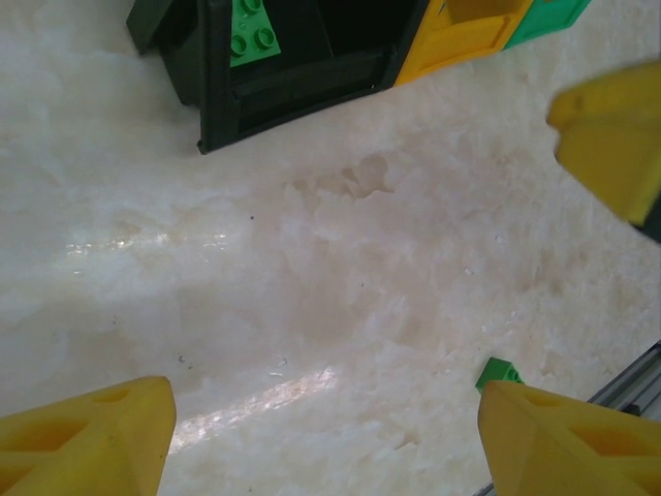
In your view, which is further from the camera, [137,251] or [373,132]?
[373,132]

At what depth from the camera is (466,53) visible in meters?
0.265

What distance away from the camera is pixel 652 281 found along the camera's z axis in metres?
0.595

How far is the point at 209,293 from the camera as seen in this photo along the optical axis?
0.673 feet

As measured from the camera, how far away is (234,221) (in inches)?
8.36

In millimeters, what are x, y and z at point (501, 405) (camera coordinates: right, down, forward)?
(37, 32, 83)

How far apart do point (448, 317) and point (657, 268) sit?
0.498 m

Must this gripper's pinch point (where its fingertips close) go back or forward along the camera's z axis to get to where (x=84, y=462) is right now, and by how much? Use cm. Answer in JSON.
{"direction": "back", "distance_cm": 3.3}

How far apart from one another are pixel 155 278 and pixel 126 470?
0.127 meters

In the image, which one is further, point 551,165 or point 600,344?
point 600,344

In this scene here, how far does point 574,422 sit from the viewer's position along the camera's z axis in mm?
71

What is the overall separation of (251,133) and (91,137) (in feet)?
0.223

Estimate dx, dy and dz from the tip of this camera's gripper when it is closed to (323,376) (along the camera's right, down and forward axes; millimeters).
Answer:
(-1, 42, 155)

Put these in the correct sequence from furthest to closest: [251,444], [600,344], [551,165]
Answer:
[600,344] → [551,165] → [251,444]

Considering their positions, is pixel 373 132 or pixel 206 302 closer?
pixel 206 302

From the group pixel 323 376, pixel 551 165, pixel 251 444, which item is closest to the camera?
pixel 251 444

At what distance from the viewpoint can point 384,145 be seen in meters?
0.273

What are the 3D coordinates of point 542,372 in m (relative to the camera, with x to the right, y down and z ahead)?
(0.223, 0.123, 0.410)

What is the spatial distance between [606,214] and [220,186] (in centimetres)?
49.0

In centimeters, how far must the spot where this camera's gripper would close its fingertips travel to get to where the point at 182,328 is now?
12.5

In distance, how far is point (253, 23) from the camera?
187 mm

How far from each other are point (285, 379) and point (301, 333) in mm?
28

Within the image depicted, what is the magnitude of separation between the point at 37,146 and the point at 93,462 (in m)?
0.147

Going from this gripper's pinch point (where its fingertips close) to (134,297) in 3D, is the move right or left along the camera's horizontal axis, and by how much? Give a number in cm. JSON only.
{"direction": "left", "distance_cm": 8.7}

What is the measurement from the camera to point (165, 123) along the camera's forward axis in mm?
190

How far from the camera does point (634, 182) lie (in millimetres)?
129

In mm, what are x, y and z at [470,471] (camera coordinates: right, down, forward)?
(125, 187, 342)
